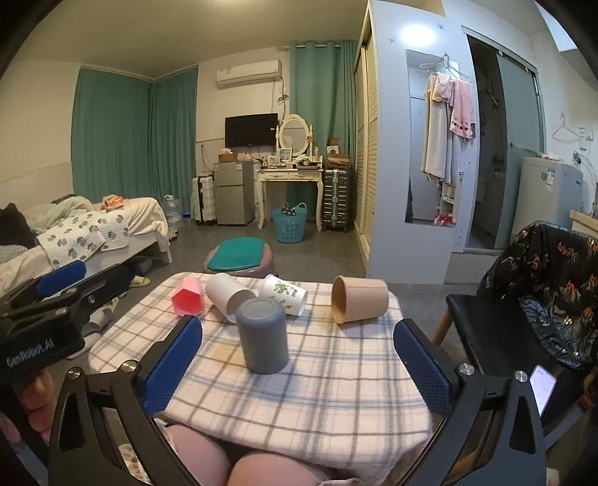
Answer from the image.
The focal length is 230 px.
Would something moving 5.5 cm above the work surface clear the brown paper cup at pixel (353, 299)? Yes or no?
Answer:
No.
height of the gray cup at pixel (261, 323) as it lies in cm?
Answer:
10.2 cm.
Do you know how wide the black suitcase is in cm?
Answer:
30.8 cm.
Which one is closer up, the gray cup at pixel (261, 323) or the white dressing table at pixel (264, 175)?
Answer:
The gray cup.
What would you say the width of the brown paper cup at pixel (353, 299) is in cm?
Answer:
7.6 cm.
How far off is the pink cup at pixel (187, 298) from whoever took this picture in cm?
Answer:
41.3 cm.
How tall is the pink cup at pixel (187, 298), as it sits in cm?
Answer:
6.5 cm.
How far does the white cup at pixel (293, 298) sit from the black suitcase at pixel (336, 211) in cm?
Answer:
224.6 cm.
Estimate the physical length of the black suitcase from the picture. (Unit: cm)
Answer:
67.8 cm.
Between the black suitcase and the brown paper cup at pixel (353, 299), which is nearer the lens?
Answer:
The brown paper cup.
